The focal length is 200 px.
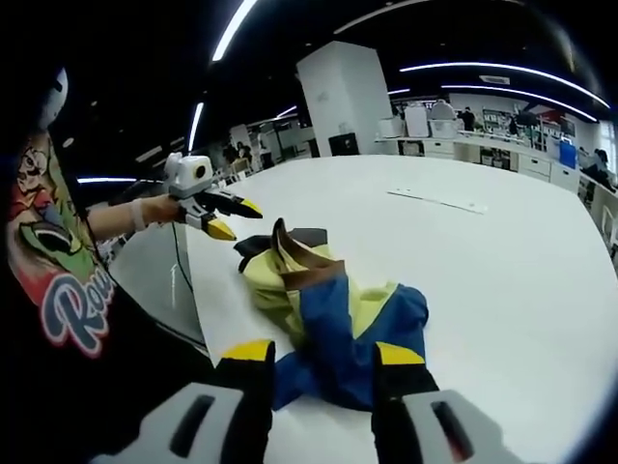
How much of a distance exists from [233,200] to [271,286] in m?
0.19

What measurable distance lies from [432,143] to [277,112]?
15.283 feet

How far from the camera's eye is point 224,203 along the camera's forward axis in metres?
0.34

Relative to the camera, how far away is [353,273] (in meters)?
0.30

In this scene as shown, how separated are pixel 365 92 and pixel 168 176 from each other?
10.517ft

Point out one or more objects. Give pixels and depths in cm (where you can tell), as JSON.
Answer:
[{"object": "strip", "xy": [436, 201], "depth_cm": 44.9}, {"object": "template", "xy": [307, 235], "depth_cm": 36.3}, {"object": "black printed shirt", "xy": [59, 290]}]

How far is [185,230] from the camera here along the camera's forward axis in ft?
2.59

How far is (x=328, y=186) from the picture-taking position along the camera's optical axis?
0.75 m

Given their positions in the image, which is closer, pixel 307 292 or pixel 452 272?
pixel 307 292

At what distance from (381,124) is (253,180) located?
190.6cm

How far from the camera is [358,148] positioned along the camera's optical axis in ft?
8.55

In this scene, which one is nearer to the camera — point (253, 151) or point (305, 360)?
point (305, 360)

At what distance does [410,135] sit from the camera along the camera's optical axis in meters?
2.04

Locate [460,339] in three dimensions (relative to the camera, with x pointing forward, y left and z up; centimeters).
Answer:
(16.3, -15.0, -9.8)

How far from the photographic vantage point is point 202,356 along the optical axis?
0.23 meters

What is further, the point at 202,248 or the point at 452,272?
the point at 202,248

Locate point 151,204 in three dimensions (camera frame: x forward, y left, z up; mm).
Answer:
(272, 308, 80)

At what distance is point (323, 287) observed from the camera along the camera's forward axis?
17.7cm
